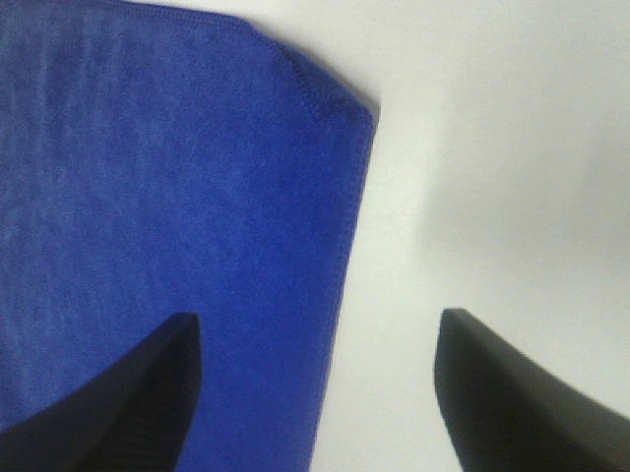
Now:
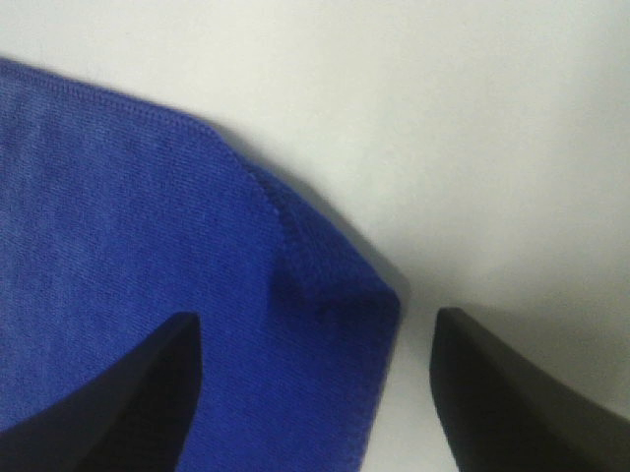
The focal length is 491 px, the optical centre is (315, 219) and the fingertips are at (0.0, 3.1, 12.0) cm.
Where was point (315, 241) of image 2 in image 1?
[316, 79]
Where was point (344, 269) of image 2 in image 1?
[334, 94]
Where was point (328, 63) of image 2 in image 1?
out of view
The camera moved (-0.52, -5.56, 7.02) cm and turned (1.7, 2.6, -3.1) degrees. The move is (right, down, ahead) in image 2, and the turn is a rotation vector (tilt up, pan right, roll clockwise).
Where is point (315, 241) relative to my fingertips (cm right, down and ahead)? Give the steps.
Same point in image 1: (316, 79)
Lens distortion: small
With the camera's turn undone = (316, 79) rotated by (-1.7, -2.6, 3.1) degrees = (301, 94)
Shift in y = 94 − 241 = -147 px
Pixels from centre = 94 − 219 = -125 px
Depth = (focal length × move down − pixels from centre × move ahead) ÷ shift = (491 × (-5.56) − (-125) × 7.02) ÷ (-147) = (-2729.96 − (-877.5)) ÷ (-147) = -1852.46 ÷ (-147) = 12.6 cm
Right of the camera = (x − centre x) × depth ÷ focal length = (315 − 315) × 12.6 ÷ 491 = 0.0 cm
Down from the camera = (y − centre y) × depth ÷ focal length = (241 − 219) × 12.6 ÷ 491 = 0.6 cm
From the fingertips = (right, down, depth) − fingertips = (0.0, 0.6, 12.6) − (0.0, 3.1, 12.0) = (0.0, -2.5, 0.6) cm
Between the fingers? no
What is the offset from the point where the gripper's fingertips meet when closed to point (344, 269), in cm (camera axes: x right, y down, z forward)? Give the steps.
Same point in image 1: (334, 94)
Lens distortion: small
With the camera's turn undone = (334, 94) rotated by (-1.7, -2.6, 3.1) degrees = (318, 110)
Shift in y = 110 − 269 = -159 px
Pixels from centre = 110 − 219 = -109 px
Depth = (focal length × move down − pixels from centre × move ahead) ÷ shift = (491 × (-5.56) − (-109) × 7.02) ÷ (-159) = (-2729.96 − (-765.18)) ÷ (-159) = -1964.78 ÷ (-159) = 12.4 cm
Right of the camera = (x − centre x) × depth ÷ focal length = (344 − 315) × 12.4 ÷ 491 = 0.7 cm
Down from the camera = (y − centre y) × depth ÷ focal length = (269 − 219) × 12.4 ÷ 491 = 1.3 cm
From the fingertips = (right, down, depth) − fingertips = (0.7, 1.3, 12.4) − (0.0, 3.1, 12.0) = (0.7, -1.8, 0.4) cm
Between the fingers? maybe
